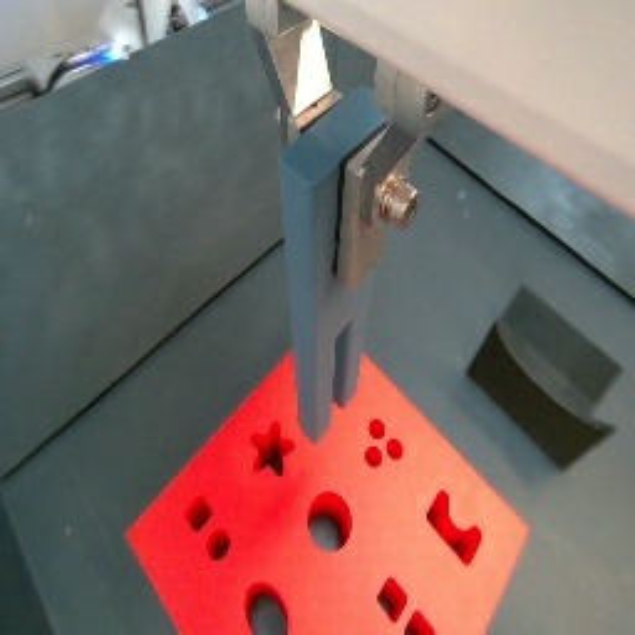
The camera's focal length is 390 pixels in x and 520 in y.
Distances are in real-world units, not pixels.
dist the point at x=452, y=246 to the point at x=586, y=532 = 285 millimetres.
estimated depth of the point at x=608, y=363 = 410 millimetres.
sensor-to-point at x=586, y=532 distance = 367 millimetres.
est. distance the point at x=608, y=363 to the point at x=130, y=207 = 510 millimetres.
